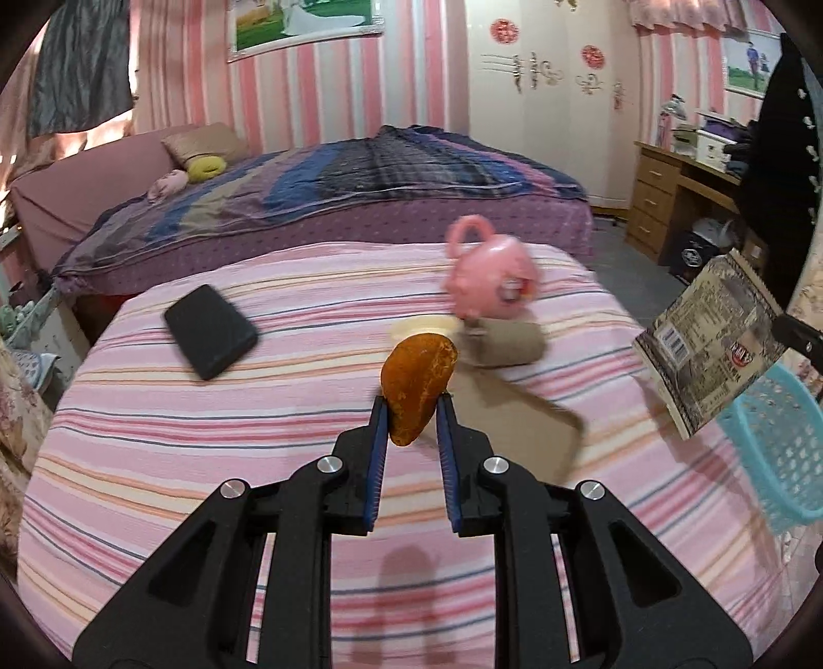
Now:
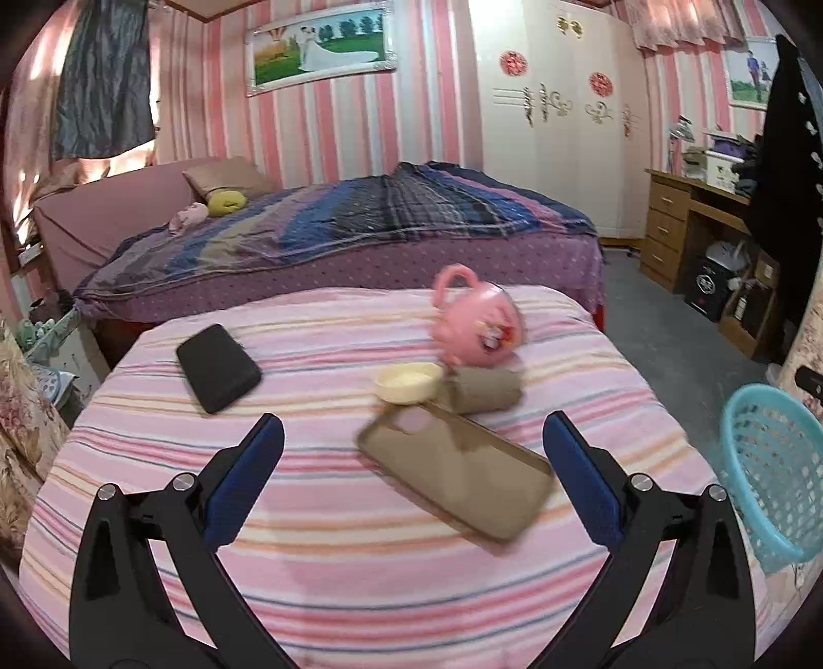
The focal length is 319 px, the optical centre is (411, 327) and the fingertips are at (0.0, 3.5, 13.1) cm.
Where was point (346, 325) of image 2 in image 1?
[348, 280]
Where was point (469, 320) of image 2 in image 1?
[488, 271]
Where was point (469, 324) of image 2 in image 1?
[488, 276]
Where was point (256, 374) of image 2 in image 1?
[254, 334]
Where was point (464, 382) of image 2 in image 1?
[493, 334]
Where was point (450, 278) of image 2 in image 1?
[464, 228]
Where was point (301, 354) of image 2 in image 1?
[302, 311]
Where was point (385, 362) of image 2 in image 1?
[394, 316]
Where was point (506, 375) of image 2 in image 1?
[530, 328]
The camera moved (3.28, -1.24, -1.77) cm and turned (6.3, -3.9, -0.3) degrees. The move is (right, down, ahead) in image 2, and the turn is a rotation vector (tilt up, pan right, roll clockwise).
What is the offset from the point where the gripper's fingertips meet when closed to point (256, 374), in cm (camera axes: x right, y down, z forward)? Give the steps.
In image 1: (254, 334)
Lens distortion: too large to triangulate
Depth by eye: about 31.0 cm
Right of the camera: about -16.5 cm
Down from the camera: about 5.0 cm
From the fingertips = (right, down, depth) - fingertips = (-16.5, 5.0, 31.0) - (0.0, 3.5, 13.1) = (-16.5, 1.5, 17.9) cm
Would the fingertips close on that exact spot? no
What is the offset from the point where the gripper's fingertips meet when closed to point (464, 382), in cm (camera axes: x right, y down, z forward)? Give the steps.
In image 1: (493, 334)
Lens distortion: small
With the camera's turn undone = (493, 334) rotated by (-6.3, 3.9, 0.3) degrees = (517, 370)
Shift in x = 517 - 464 = 53 px
Pixels from centre = 517 - 411 = 106 px
Depth = (focal length * move right - pixels from centre * move ahead) / shift = (319 * 3.28 - 106 * (-1.77)) / 53 = (1046.32 - (-187.62)) / 53 = 1233.94 / 53 = 23.3 cm
Right of the camera = (x - centre x) * depth / focal length = (464 - 411) * 23.3 / 319 = 3.9 cm
Down from the camera = (y - centre y) * depth / focal length = (382 - 327) * 23.3 / 319 = 4.0 cm
From the fingertips = (right, down, depth) - fingertips = (3.9, 4.0, 23.3) - (0.0, 3.5, 13.1) = (3.9, 0.5, 10.2) cm
Would the fingertips close on that exact spot? no
